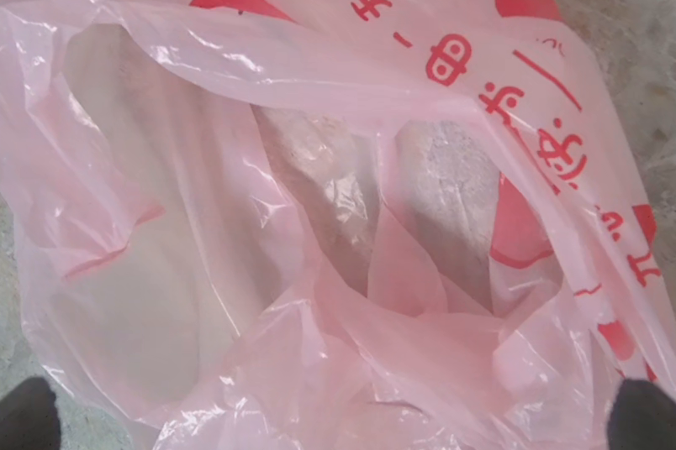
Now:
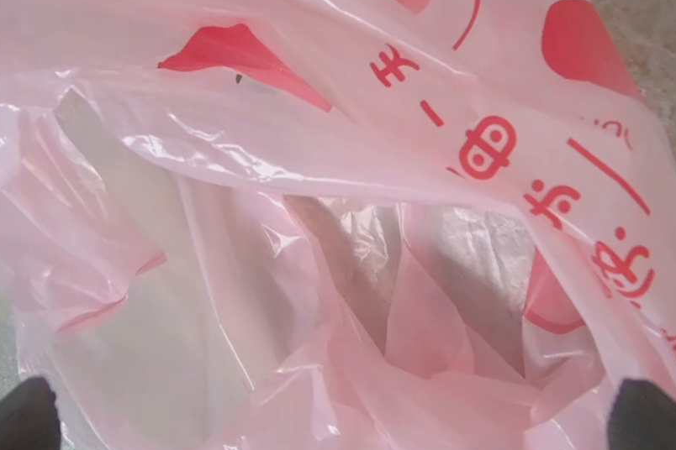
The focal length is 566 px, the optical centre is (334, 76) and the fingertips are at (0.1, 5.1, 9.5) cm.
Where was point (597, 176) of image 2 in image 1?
[537, 79]
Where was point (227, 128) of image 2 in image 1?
[235, 41]
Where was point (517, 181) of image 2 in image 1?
[473, 84]
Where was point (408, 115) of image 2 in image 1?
[383, 41]
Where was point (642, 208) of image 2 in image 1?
[575, 105]
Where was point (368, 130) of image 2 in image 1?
[351, 46]
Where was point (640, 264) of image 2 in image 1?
[574, 149]
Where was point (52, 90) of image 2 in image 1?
[84, 13]
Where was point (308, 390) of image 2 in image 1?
[298, 322]
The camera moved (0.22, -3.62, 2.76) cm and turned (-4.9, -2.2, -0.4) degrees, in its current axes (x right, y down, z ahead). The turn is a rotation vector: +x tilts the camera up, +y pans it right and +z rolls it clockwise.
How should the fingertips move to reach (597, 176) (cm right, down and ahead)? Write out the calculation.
In image 1: (537, 79)
Lens distortion: small
With the camera's turn undone = (537, 79) rotated by (4.9, 2.2, 0.4) degrees = (563, 32)
Parallax in y = 32 - 176 = -144 px
Pixels from centre = 32 - 76 = -44 px
Depth = (focal length * move down - pixels from centre * move ahead) / parallax = (566 * (-3.62) - (-44) * 2.76) / (-144) = (-2048.92 - (-121.44)) / (-144) = -1927.48 / (-144) = 13.4 cm
Right of the camera ≈ 6.2 cm
Down from the camera ≈ 2.2 cm
Offset = (right, down, depth) - fingertips = (6.2, 2.2, 13.4) - (0.1, 5.1, 9.5) = (6.1, -2.9, 3.9) cm
Between the fingers? no
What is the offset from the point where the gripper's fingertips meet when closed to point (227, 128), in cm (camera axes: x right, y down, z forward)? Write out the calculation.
In image 1: (235, 41)
Lens distortion: small
With the camera's turn undone = (235, 41) rotated by (4.9, 2.2, 0.4) degrees = (257, -8)
Parallax in y = -8 - 128 = -136 px
Pixels from centre = -8 - 76 = -84 px
Depth = (focal length * move down - pixels from centre * move ahead) / parallax = (566 * (-3.62) - (-84) * 2.76) / (-136) = (-2048.92 - (-231.84)) / (-136) = -1817.08 / (-136) = 13.4 cm
Right of the camera = (x - centre x) * depth / focal length = (227 - 334) * 13.4 / 566 = -2.5 cm
Down from the camera = (y - centre y) * depth / focal length = (128 - 76) * 13.4 / 566 = 1.2 cm
Offset = (right, down, depth) - fingertips = (-2.5, 1.2, 13.4) - (0.1, 5.1, 9.5) = (-2.6, -3.9, 3.9) cm
Between the fingers? no
